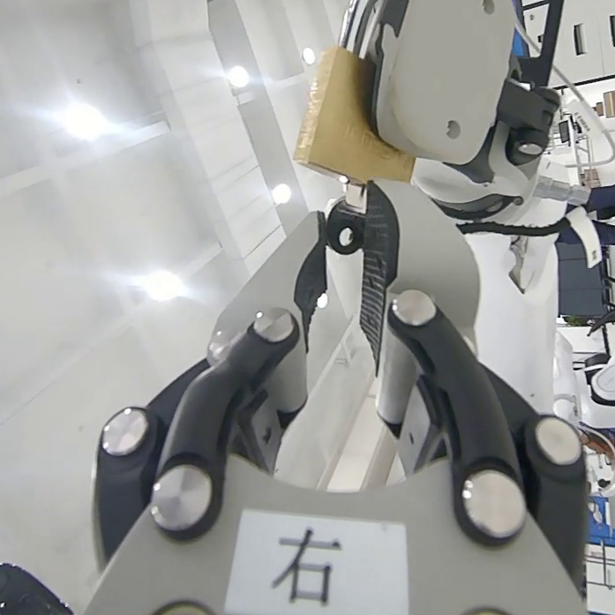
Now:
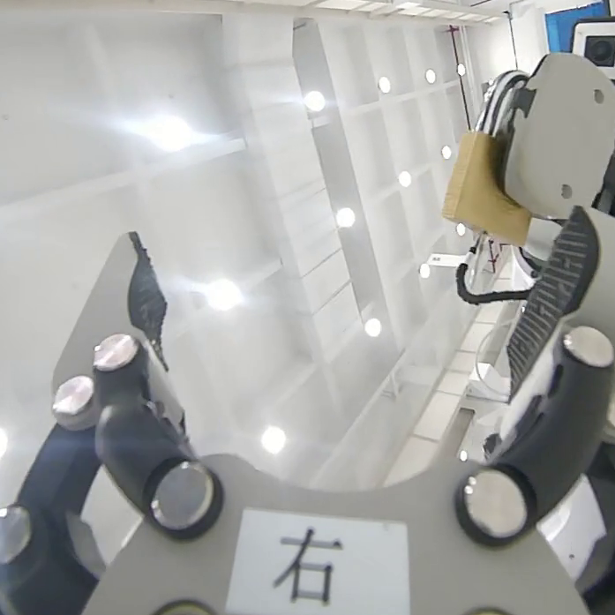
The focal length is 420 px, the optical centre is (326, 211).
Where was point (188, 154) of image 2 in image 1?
[106, 142]
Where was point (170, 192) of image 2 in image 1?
[93, 184]
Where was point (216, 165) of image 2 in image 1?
[140, 151]
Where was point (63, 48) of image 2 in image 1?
out of view
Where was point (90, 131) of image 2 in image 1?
out of view
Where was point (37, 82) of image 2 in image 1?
out of view
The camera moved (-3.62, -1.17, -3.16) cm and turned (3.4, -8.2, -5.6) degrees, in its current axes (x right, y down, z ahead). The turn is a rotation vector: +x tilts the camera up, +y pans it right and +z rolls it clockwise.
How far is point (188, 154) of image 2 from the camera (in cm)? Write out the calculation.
In image 1: (106, 142)
Lens distortion: too large to triangulate
Estimated depth ≈ 409.6 cm
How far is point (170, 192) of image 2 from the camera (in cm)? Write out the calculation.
In image 1: (93, 184)
Lens distortion: too large to triangulate
Estimated depth ≈ 395.9 cm
